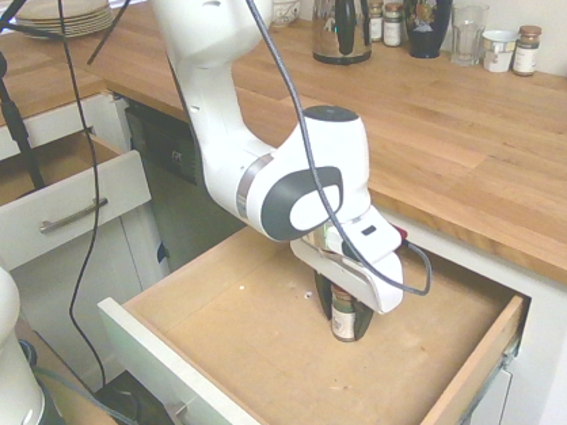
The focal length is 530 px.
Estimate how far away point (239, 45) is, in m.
0.464
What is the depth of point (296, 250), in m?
0.792
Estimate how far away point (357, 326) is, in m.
0.749
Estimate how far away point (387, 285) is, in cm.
65.5
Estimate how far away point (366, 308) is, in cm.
74.2
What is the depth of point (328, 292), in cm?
77.7
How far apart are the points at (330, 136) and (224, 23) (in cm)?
19.6
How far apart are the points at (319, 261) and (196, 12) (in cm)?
41.3
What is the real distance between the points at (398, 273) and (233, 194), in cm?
22.8
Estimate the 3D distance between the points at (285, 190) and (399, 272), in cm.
20.1
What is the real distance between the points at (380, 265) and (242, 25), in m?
0.338
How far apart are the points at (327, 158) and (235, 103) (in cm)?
12.6
